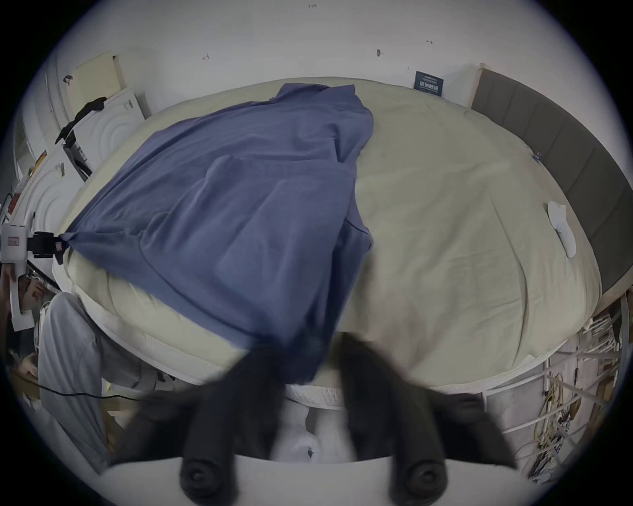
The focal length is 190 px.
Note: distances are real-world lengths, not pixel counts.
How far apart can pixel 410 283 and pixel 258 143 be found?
0.252 meters

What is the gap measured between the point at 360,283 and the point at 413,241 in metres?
0.064

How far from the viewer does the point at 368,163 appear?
20.9 cm

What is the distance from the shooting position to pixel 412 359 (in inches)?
4.17

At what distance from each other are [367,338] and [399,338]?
0.077ft

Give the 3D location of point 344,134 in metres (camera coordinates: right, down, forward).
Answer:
(0.040, -0.172, 0.235)

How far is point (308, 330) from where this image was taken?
0.112 metres

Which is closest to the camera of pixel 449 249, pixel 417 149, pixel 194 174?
pixel 449 249

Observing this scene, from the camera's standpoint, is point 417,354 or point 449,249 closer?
point 417,354

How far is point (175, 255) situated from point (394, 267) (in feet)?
0.623

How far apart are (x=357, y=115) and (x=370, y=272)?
1.005 feet

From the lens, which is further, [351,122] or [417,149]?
[351,122]

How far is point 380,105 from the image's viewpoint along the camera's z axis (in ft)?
1.139

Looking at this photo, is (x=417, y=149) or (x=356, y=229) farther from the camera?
(x=417, y=149)

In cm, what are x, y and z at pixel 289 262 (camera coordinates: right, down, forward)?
(-1.9, 0.6, 12.6)

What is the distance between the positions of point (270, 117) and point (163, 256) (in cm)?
29.6

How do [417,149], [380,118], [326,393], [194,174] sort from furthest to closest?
1. [380,118]
2. [417,149]
3. [194,174]
4. [326,393]

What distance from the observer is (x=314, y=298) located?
0.394ft

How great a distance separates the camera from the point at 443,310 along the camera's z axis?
0.393ft

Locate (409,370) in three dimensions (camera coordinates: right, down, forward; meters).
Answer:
(0.064, 0.081, 0.103)

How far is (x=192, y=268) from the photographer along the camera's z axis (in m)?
0.135

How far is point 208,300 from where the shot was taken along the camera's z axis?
12.3cm

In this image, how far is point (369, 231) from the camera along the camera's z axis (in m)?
0.156
